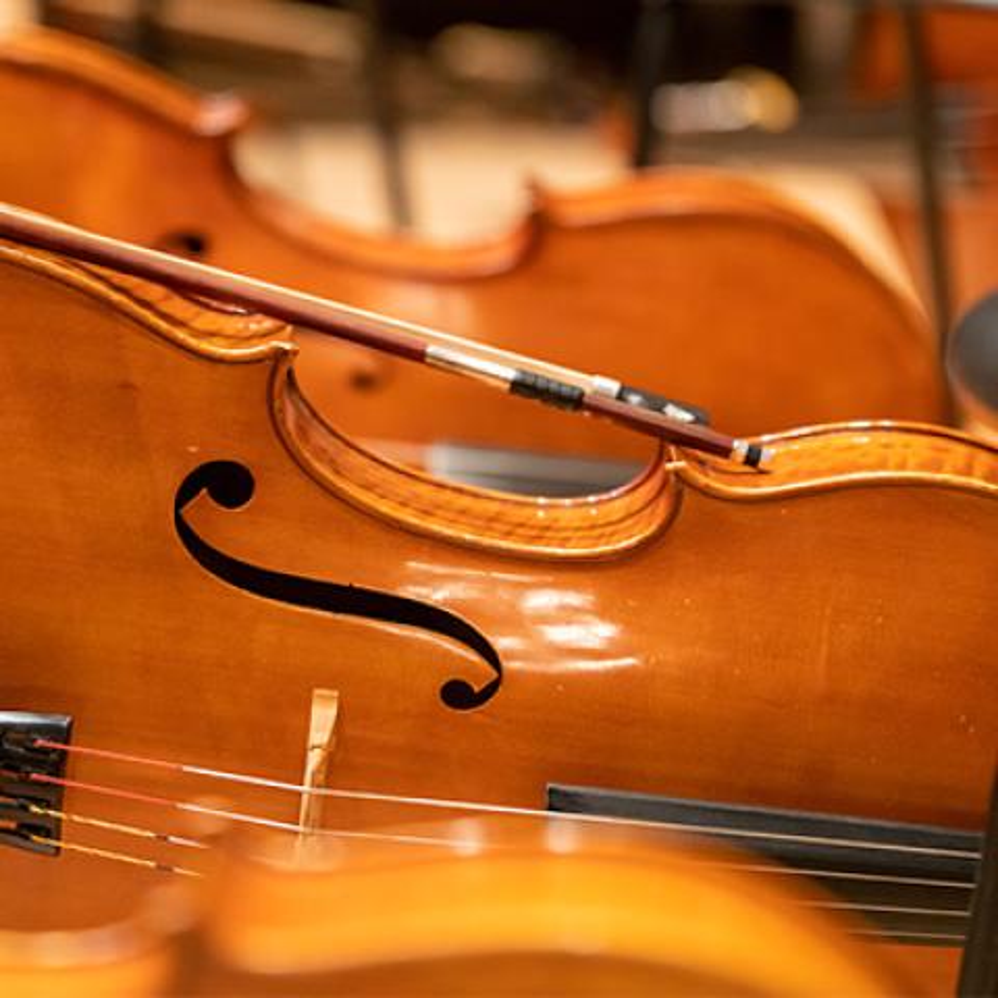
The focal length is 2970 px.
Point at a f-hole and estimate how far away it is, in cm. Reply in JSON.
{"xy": [323, 591], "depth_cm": 106.2}
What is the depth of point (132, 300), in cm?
103.5
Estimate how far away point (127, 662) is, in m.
1.06
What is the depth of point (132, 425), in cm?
104.3
